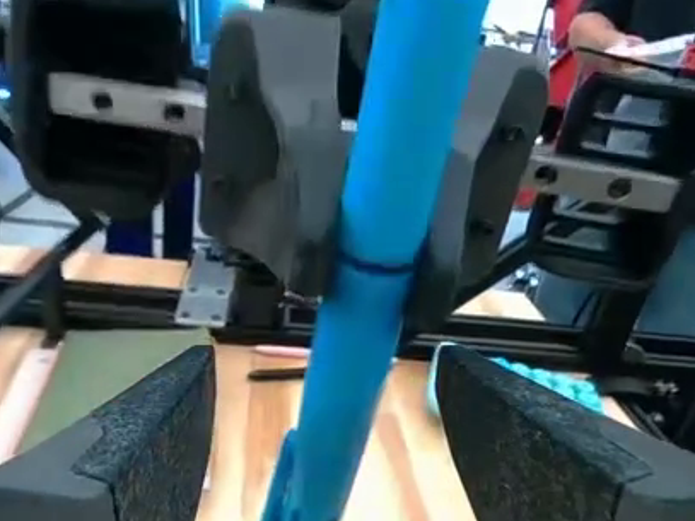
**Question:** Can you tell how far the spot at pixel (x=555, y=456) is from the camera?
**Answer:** 7.2 cm

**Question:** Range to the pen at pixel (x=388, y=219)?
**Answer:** 7.9 cm

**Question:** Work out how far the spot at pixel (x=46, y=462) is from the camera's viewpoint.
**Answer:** 5.7 cm

